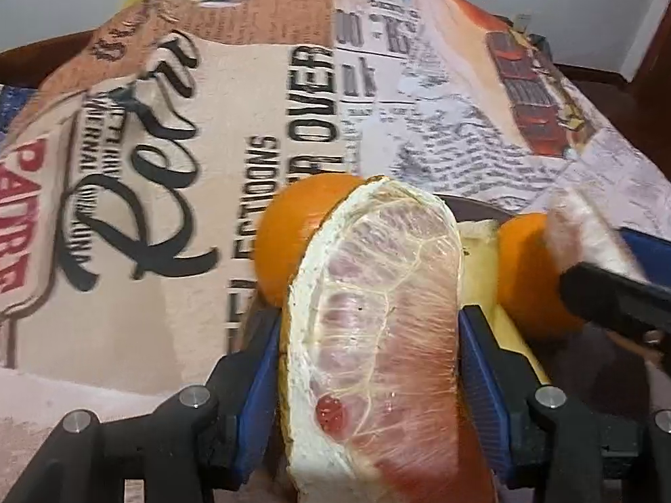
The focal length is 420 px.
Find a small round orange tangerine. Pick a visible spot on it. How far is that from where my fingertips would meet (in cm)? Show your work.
Where the fingertips would meet: pixel (374, 320), depth ~ 13.1 cm
Small round orange tangerine: pixel (300, 207), depth ~ 15.1 cm
Forward = object depth - fingertip depth = 15.1 - 13.1 = 2.0 cm
Right of the fingertips ~ -2.7 cm
Down from the fingertips ~ -3.6 cm
Total distance = sqrt(forward**2 + right**2 + down**2) = sqrt(2.0**2 + (-2.7)**2 + (-3.6)**2) = 4.9 cm
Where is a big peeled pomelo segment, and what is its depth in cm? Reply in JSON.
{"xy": [394, 482], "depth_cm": 8.6}
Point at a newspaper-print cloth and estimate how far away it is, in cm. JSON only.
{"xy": [86, 271], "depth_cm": 16.8}
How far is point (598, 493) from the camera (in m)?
0.048
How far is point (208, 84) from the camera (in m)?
0.325
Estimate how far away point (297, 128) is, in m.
0.318
